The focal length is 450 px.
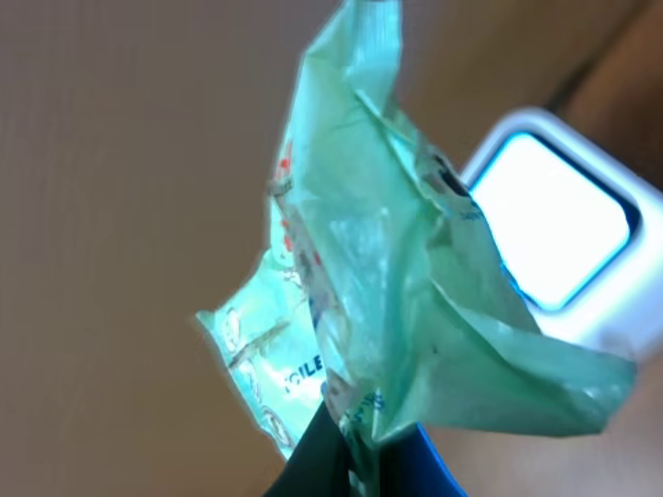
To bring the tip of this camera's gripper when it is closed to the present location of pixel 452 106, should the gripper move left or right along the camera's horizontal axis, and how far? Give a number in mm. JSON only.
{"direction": "right", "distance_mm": 68}

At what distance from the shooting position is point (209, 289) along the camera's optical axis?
0.32 metres

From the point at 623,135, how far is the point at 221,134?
0.24 m

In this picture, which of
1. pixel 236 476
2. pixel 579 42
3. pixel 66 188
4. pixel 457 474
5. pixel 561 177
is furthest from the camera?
pixel 236 476

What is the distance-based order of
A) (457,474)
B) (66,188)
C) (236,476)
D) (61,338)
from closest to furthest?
(66,188) → (61,338) → (457,474) → (236,476)

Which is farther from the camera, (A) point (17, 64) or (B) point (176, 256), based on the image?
(B) point (176, 256)

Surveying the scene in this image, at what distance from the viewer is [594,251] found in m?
0.20

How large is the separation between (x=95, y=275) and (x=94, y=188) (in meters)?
0.07

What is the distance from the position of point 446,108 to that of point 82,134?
19.8cm

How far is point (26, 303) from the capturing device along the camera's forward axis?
0.28 m

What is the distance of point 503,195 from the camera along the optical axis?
0.779 ft

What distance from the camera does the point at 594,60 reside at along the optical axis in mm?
273

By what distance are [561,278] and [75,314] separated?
11.52 inches

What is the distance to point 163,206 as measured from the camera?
26.1cm

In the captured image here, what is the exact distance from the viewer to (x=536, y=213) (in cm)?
22.4

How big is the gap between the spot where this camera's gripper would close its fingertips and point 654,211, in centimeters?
17.2

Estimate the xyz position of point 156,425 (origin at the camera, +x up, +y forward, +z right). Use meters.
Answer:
(-0.168, 0.435, -0.164)

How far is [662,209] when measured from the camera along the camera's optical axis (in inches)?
7.32

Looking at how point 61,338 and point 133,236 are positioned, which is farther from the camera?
point 61,338

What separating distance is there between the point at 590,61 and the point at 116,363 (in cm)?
39.6

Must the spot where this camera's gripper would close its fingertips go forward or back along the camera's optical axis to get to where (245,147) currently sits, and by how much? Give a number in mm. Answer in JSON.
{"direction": "forward", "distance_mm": 154}

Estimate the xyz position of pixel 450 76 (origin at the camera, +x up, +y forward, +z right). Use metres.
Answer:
(0.101, 0.258, 0.070)

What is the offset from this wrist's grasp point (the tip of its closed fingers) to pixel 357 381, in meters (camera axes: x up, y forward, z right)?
(0.013, -0.023, -0.003)

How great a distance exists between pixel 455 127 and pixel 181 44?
6.59 inches

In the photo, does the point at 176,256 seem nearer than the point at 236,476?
Yes

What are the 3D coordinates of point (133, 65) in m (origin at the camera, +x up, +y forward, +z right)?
(0.080, 0.202, -0.086)

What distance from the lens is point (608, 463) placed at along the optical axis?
9.76 inches
